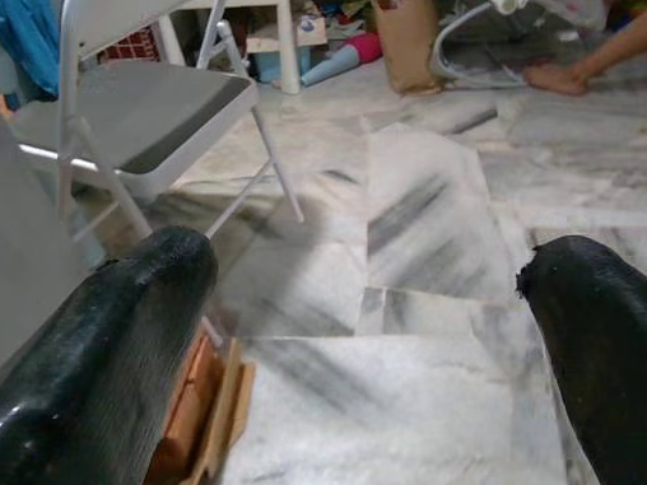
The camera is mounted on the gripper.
**Let me check the distance from the point at column 305, row 432 to the point at column 358, row 397. Give it in centimeters.**
It's about 11.2 centimetres.

**Let me check the distance from the point at column 73, row 164 to the point at column 515, row 190. Give it in centimeters.**
It's about 102.3 centimetres.

**Let me check the distance from the point at column 447, row 255 to the point at column 406, row 239. Give it in centimeters.**
It's about 10.2 centimetres.

